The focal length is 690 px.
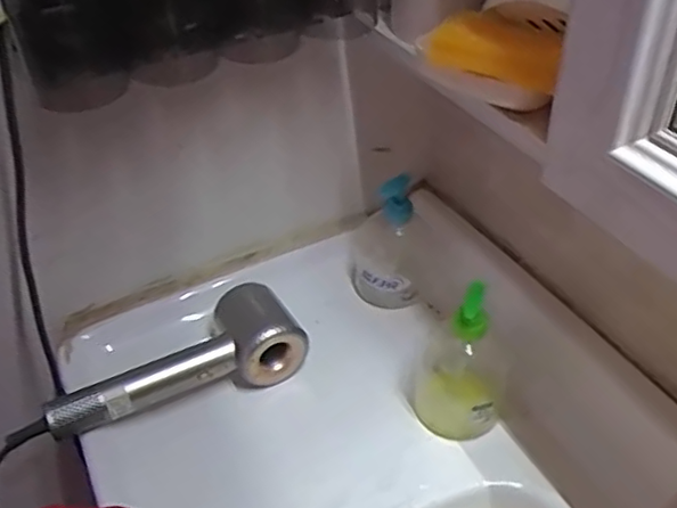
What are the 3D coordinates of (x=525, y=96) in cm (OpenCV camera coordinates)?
(13.4, -11.3, 49.1)

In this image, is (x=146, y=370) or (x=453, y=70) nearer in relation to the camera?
(x=453, y=70)

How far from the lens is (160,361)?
0.687 meters

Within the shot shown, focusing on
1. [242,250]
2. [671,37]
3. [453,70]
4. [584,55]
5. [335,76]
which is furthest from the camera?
[242,250]

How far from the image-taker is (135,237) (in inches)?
28.67

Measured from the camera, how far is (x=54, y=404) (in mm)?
644

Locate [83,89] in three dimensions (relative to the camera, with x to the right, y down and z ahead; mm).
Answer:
(-199, -129, 536)

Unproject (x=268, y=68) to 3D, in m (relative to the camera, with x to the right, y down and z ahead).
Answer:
(-0.061, -0.160, 0.592)

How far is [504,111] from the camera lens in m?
0.516

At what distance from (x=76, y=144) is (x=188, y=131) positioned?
9.7 cm

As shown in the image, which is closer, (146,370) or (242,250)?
(146,370)

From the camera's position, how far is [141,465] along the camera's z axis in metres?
0.669

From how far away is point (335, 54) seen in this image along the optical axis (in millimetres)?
628

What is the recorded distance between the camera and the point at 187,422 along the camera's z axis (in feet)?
2.305

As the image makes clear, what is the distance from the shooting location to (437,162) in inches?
33.98

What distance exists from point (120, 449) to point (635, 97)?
56.4 centimetres

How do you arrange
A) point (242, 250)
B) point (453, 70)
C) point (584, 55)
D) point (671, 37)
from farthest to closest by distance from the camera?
point (242, 250), point (453, 70), point (584, 55), point (671, 37)

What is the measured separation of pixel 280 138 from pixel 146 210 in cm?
15.5

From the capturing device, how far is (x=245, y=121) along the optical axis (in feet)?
2.122

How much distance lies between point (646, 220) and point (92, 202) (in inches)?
19.32

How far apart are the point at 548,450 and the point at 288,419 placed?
10.18 inches

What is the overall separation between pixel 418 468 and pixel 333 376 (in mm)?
141

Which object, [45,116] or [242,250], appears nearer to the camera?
[45,116]
